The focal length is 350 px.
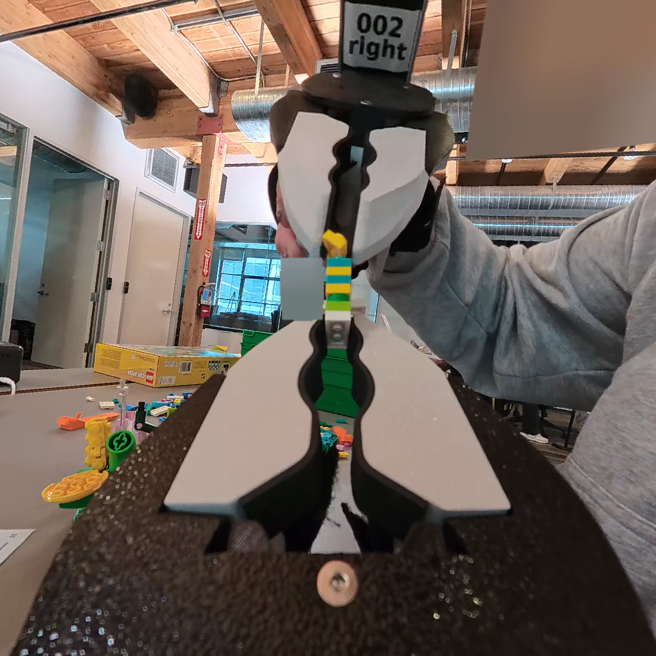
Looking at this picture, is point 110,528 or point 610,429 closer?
point 110,528

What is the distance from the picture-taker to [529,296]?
0.326 meters

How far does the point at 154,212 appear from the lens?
194.16 inches

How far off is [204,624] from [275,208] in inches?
7.54

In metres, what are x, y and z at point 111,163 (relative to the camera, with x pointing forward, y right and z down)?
(4.253, -2.575, -1.939)

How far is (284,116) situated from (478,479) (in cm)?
17.5

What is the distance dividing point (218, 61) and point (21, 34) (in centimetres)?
155.7

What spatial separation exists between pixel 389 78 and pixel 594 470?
25.0 cm

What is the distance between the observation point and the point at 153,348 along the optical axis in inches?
29.50

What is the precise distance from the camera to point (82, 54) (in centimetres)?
370.9

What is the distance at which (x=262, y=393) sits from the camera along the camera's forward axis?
0.088 metres

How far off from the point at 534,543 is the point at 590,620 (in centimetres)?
1.1

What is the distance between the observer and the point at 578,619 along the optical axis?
4.7 centimetres

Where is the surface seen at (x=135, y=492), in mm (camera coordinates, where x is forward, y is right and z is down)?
(64, -36, 31)

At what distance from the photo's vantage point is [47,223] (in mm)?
4518

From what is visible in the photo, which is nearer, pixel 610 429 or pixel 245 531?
pixel 245 531

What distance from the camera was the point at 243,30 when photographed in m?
3.211

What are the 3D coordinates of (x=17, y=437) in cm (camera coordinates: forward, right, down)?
(34.0, -30.5, 10.9)

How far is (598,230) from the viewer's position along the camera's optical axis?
29.2 centimetres
